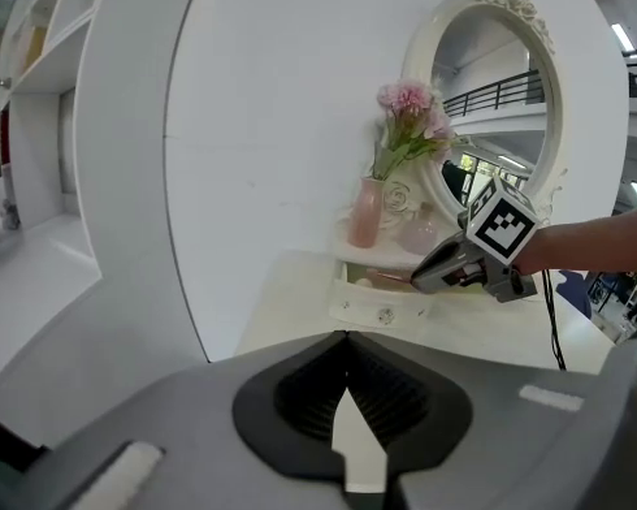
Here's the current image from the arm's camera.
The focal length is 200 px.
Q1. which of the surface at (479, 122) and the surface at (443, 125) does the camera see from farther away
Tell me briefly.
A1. I think the surface at (479, 122).

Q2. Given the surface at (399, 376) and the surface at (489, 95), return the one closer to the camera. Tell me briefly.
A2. The surface at (399, 376) is nearer.

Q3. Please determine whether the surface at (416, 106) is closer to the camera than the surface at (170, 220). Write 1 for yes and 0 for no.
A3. 1

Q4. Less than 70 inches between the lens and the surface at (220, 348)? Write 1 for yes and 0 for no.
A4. 1

